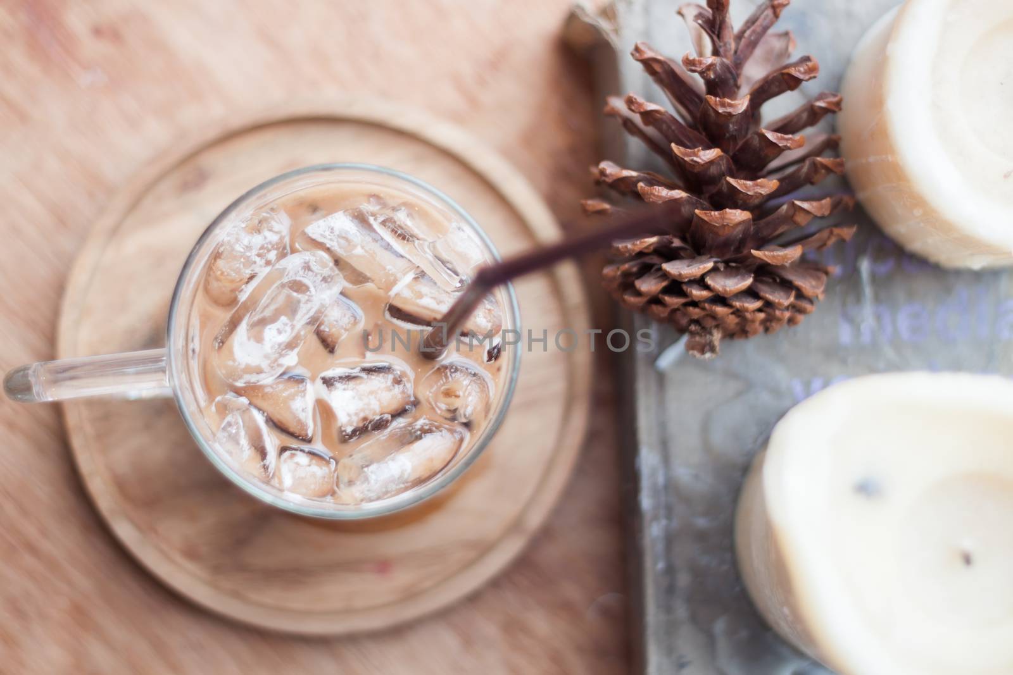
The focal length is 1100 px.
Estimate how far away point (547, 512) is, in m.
0.311
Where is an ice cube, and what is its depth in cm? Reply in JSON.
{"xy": [276, 318], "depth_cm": 27.4}
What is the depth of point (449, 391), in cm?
27.9
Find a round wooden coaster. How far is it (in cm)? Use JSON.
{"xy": [243, 527], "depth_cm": 30.6}
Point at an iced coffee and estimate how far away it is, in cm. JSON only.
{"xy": [342, 342], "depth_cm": 28.1}
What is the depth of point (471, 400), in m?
0.279
